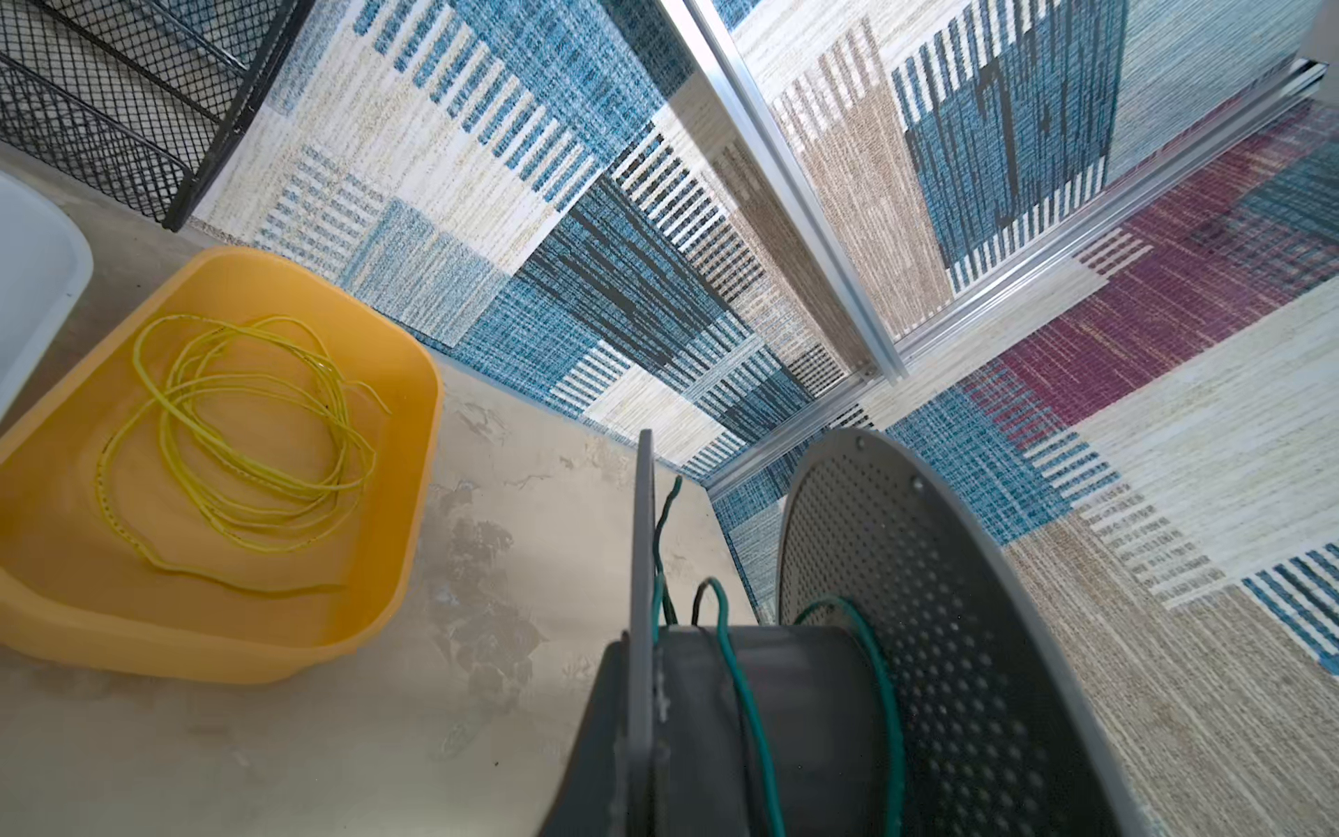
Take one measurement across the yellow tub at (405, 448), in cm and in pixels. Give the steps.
Real size ≈ 24.0 cm
Edges: (186, 679), (244, 247)
Apparent size = √((244 - 186)² + (679 - 247)²) = 436 px
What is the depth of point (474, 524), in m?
0.413
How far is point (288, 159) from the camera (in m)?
0.380
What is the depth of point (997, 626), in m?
0.078
